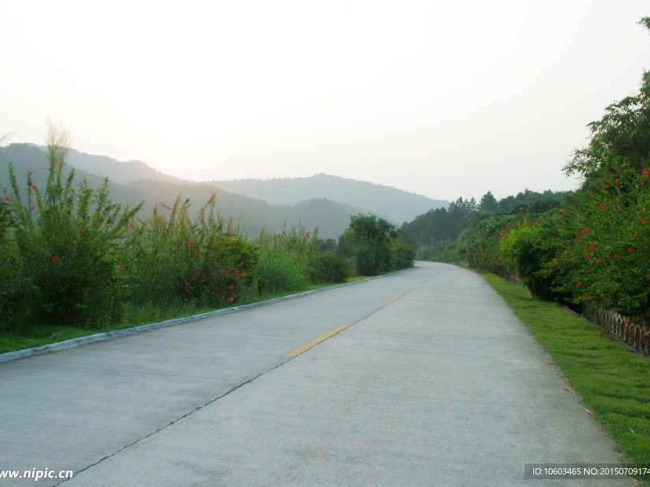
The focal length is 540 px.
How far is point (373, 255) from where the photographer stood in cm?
4016

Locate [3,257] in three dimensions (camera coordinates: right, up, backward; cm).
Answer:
(-516, -22, -853)

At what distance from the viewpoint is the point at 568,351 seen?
9110 mm

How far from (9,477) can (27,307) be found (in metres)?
5.87

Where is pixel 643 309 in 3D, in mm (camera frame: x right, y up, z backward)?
(4823, -1005, -8344)

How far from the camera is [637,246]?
25.5 ft

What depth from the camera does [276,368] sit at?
703 centimetres

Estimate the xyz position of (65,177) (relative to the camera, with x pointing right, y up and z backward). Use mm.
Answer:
(-4848, 1238, -9953)

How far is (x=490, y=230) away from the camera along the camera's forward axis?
61.3 meters

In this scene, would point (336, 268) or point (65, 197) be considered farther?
point (336, 268)

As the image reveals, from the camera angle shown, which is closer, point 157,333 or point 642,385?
point 642,385

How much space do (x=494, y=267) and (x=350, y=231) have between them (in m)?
12.6

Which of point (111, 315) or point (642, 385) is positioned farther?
point (111, 315)

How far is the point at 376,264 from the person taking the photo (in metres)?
40.8

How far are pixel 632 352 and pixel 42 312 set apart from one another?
32.6 feet

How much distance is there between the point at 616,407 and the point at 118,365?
581 centimetres

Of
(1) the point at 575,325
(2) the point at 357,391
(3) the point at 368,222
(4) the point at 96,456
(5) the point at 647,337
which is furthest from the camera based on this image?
(3) the point at 368,222

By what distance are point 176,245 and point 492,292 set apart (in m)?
14.8

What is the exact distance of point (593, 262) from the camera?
966 cm

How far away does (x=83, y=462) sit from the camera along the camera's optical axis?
3.79 m

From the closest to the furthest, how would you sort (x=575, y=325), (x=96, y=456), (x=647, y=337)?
(x=96, y=456)
(x=647, y=337)
(x=575, y=325)

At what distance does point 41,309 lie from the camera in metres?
9.05

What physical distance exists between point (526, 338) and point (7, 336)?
8.99 meters
